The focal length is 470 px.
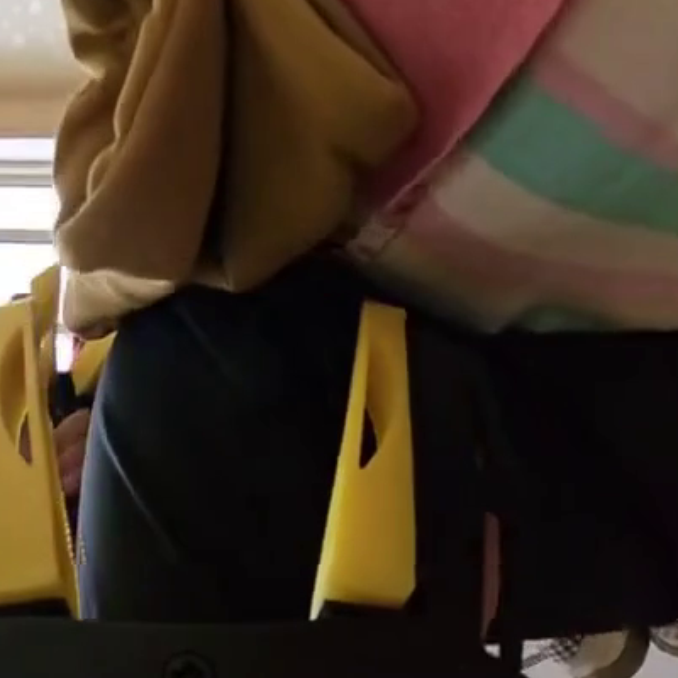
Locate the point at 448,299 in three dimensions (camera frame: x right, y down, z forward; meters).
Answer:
(0.044, -0.015, 0.191)

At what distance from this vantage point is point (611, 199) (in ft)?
0.38

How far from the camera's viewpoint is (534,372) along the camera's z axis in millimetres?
211

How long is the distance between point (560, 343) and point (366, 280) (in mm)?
103

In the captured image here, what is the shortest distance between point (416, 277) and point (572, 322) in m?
0.09

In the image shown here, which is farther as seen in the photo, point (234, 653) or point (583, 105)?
point (583, 105)

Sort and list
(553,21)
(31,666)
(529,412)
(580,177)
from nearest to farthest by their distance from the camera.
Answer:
(31,666)
(553,21)
(580,177)
(529,412)

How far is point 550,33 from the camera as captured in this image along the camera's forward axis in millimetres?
79

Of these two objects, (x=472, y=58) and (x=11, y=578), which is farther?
(x=472, y=58)

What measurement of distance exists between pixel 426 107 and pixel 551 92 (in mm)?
33

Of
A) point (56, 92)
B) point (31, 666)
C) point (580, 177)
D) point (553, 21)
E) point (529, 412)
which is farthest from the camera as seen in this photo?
point (56, 92)

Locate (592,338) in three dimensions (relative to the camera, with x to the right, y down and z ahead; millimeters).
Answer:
(125, 1, 224)

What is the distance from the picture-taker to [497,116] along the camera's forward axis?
0.10m

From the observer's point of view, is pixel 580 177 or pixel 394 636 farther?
pixel 580 177

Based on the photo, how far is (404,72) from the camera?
0.11 m

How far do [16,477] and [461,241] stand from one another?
0.448 feet

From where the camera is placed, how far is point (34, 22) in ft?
4.37

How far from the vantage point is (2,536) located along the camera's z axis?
0.180ft

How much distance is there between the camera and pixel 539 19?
0.253 feet

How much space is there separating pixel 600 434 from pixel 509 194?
13.7 centimetres

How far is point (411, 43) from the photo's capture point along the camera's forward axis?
10.3 centimetres

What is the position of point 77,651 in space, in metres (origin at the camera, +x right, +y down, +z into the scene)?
(-0.027, 0.036, 0.041)

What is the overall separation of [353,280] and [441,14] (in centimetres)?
10.3
